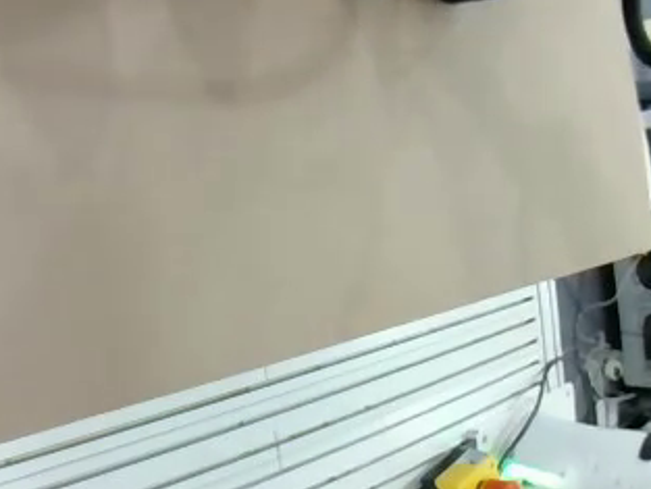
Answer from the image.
Let me know how far beyond the spot at (225, 157) the spot at (346, 109) sits along the viewing direction.
84 millimeters.

Let me know how far beyond the spot at (40, 155) the spot at (597, 152) sits along the viewing direction.
473 millimeters.

Let me know how far beyond the spot at (184, 256) the spot at (398, 340) sits along the viewing direction.
335 millimeters.

How far would I have to move to get from the spot at (398, 340) to the spot at (136, 215) in a straight line?
429 millimeters.

